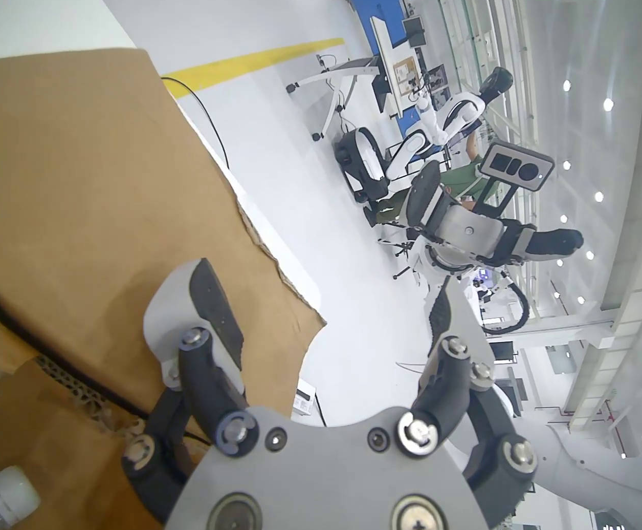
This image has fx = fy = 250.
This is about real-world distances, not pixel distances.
Q1. Based on this photo, what's the distance between the point at 251,40 and the point at 445,300?
A1. 2.22 m

Q2. What is the depth separation between the point at 164,430 and the point at 472,103, the farther of the two?
A2. 1.76 m

Q3. Give me the range from the camera to the point at 354,316.
A3. 2.10 m

Q4. The point at 487,32 or the point at 445,300, farther from camera?
A4. the point at 487,32

Q5. How far are the point at 164,430 and the point at 487,32 from each other?
A5. 7.43 m

Q6. Guess how far the point at 263,232 is from the lens.
A6. 0.40 m

Q7. From the camera, how far is the point at 251,40?
A7. 1.61 m

Q8. What distance is there between the point at 263,232 and the point at 354,316?
A8. 1.81 m

